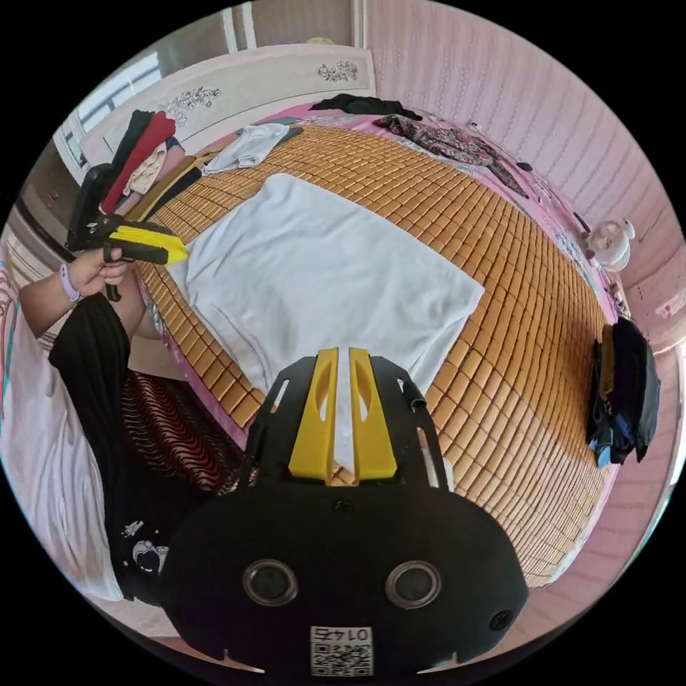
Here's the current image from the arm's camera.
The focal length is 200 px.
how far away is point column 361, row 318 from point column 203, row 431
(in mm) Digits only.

386

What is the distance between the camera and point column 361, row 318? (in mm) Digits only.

251

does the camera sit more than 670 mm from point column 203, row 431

No.

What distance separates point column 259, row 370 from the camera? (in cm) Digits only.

23.1

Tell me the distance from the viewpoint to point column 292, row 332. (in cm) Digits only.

24.3

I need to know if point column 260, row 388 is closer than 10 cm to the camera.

No.

